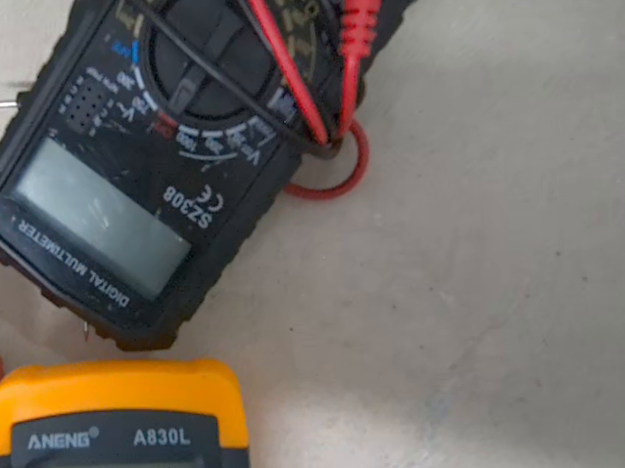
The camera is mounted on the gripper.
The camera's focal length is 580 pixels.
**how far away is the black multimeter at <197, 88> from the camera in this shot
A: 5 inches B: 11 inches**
A

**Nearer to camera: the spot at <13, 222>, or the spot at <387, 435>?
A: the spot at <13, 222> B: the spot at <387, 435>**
A

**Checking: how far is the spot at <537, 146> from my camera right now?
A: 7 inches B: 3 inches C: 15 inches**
A

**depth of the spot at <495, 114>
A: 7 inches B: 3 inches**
A

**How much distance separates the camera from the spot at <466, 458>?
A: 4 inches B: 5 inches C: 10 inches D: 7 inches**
D

